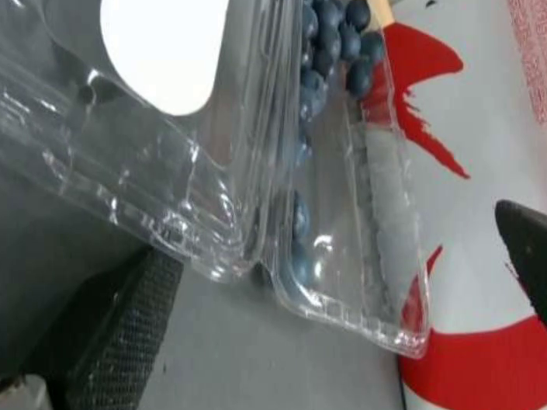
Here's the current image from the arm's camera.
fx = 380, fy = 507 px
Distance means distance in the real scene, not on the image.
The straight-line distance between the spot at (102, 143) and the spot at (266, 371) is 9.4 centimetres.
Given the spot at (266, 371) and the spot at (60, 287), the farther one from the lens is the spot at (266, 371).
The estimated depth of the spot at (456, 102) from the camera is 30.5 centimetres.
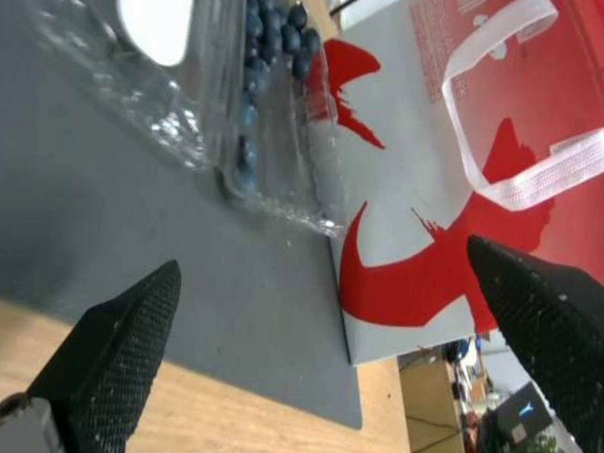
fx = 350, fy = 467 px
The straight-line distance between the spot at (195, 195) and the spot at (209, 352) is 6.8 centimetres.
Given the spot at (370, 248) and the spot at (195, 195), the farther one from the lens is the spot at (370, 248).
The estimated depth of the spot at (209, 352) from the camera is 18.5 centimetres.
